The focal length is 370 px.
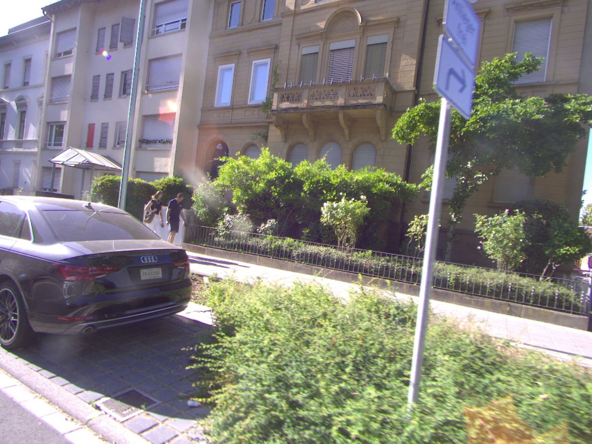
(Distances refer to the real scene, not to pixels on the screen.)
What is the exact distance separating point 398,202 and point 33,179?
86.1 ft

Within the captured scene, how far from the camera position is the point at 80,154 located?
18.7 meters

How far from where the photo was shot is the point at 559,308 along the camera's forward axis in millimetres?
7107

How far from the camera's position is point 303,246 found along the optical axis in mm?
10194

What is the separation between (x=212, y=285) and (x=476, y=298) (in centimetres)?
536

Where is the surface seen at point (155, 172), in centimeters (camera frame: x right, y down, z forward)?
(-699, -235, 1799)

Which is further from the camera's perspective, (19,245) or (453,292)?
(453,292)

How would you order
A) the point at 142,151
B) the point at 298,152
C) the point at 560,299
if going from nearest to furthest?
the point at 560,299
the point at 298,152
the point at 142,151

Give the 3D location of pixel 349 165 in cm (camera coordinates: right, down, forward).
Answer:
(194, -199, 1352)

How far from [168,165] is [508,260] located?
48.1ft

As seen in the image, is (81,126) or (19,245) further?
(81,126)

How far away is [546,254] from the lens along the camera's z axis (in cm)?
943

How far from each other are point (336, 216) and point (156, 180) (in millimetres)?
11904

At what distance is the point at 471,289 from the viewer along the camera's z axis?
25.6 ft

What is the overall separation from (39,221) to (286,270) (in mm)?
6694

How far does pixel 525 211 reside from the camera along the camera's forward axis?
32.8 feet

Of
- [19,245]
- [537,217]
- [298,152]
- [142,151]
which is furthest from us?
[142,151]

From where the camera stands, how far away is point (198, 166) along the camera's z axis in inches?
701

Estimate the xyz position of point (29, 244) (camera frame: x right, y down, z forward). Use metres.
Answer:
(-2.63, 0.21, 3.51)

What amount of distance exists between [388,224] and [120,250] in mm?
9272

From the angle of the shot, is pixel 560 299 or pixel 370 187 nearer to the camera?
pixel 560 299

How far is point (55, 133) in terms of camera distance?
936 inches

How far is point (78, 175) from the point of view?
73.6ft
